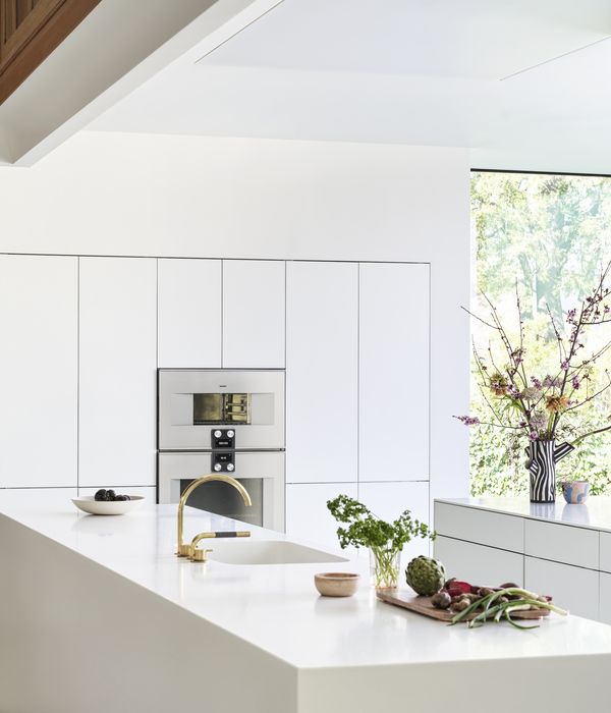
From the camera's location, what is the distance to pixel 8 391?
551cm

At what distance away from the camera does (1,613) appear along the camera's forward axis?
4.11 metres

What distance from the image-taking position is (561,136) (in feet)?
19.4

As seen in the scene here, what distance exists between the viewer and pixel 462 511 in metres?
4.72

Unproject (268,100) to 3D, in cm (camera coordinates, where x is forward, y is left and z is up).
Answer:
(509, 18, 121)

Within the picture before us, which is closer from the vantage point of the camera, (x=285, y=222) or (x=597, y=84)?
(x=597, y=84)

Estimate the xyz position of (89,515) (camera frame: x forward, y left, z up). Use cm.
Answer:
(403, 81, -59)

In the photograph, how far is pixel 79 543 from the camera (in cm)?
326

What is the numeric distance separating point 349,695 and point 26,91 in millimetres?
2462

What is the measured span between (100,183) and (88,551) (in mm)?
3015

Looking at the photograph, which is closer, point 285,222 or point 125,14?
point 125,14

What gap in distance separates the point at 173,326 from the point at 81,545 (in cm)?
264

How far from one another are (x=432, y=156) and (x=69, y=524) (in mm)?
3323

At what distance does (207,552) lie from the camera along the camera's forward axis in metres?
3.05

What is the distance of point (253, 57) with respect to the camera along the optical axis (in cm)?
438

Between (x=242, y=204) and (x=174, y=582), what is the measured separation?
11.7 feet

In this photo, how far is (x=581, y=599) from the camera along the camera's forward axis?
157 inches

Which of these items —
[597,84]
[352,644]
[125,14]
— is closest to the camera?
[352,644]

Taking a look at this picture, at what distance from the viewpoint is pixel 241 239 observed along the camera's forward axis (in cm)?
586

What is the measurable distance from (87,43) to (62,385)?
9.51ft

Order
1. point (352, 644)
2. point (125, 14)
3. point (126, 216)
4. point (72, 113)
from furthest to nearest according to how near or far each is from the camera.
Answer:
point (126, 216) → point (72, 113) → point (125, 14) → point (352, 644)

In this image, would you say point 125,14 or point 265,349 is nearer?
point 125,14

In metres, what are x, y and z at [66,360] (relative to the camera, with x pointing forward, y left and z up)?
(5.60, 1.24, -0.02)
